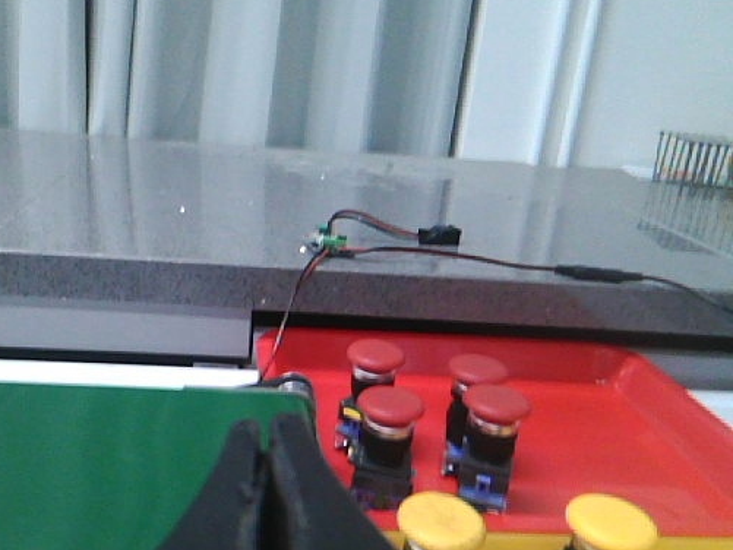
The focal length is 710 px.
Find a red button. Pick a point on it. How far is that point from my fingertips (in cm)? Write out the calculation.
Where the fingertips would meet: at (274, 473), depth ≈ 11.7 cm
Red button: at (392, 407), depth ≈ 40.9 cm
Ahead = object depth - fingertip depth = 40.9 - 11.7 = 29.2 cm
Right of the fingertips ≈ 6.9 cm
Down from the fingertips ≈ 4.2 cm
Total distance = sqrt(ahead^2 + right^2 + down^2) = sqrt(29.2^2 + 6.9^2 + 4.2^2) = 30.3 cm
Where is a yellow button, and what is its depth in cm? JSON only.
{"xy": [438, 521], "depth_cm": 31.6}
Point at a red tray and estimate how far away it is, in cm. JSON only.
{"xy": [613, 426], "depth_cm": 55.4}
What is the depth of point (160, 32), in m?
1.05
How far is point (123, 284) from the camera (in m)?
0.59
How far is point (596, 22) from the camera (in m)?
1.09
